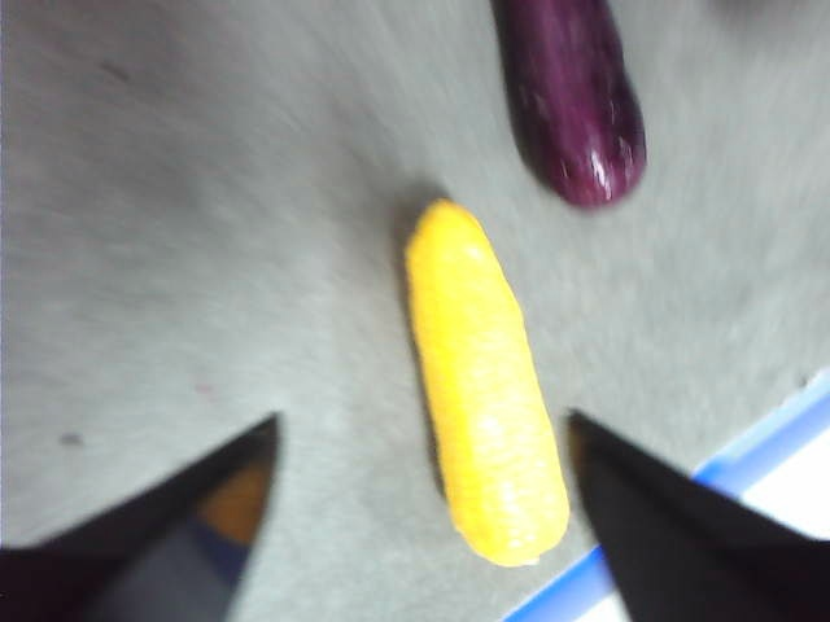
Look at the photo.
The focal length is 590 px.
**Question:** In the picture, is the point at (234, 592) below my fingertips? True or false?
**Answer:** True.

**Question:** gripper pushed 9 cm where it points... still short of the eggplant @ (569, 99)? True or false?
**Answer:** True.

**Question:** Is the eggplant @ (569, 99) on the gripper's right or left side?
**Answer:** right

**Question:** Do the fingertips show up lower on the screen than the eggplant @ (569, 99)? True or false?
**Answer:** True.

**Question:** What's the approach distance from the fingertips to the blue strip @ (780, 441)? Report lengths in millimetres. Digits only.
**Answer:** 138

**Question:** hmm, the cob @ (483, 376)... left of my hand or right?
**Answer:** right

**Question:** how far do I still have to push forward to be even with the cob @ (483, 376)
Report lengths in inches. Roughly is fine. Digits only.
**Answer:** 3

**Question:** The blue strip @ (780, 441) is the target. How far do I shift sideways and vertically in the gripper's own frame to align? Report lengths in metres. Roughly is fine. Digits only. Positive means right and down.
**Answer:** 0.18, 0.09

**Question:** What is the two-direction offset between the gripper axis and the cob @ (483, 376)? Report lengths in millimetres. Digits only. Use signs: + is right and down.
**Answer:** 20, 21

